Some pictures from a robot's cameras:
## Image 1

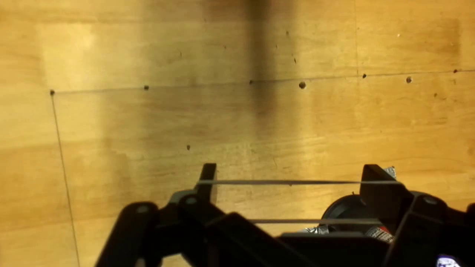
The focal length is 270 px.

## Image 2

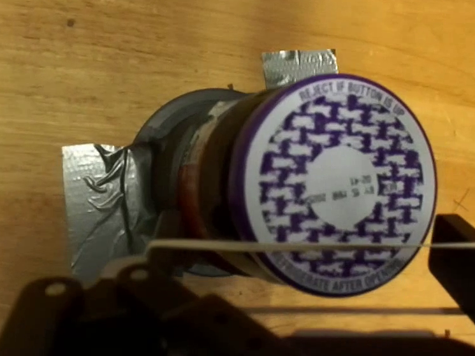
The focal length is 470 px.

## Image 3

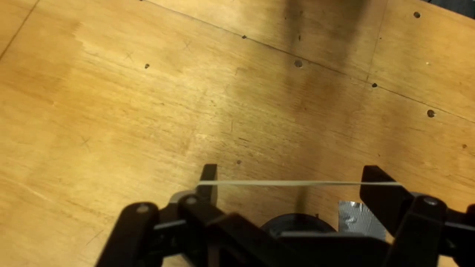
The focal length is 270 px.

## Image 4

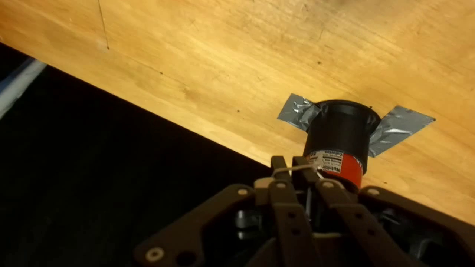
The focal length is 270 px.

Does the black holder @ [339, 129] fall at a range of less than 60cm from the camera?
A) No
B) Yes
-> B
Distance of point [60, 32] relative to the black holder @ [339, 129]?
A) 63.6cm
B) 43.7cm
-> B
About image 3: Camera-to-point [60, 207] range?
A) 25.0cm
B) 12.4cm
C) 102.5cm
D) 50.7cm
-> A
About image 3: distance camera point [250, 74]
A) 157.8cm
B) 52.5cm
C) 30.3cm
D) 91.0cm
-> C
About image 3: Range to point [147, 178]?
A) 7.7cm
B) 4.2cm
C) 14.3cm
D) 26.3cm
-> D
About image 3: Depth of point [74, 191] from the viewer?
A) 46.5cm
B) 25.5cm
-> B
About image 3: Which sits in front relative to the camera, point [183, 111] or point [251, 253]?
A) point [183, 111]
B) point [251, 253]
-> B
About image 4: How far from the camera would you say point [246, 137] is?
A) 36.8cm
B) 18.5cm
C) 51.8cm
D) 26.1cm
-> C
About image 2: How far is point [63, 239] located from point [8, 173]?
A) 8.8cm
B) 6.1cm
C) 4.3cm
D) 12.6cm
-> C
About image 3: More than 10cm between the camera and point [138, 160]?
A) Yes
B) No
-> A
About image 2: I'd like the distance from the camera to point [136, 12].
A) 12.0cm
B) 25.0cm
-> B
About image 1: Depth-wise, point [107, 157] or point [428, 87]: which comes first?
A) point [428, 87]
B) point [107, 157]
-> B
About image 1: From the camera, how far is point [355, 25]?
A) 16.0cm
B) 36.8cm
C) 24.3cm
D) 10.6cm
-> B
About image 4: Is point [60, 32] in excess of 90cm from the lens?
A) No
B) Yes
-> A
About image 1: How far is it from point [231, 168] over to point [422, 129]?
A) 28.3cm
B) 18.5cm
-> A
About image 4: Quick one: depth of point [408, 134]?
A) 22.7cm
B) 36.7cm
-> B
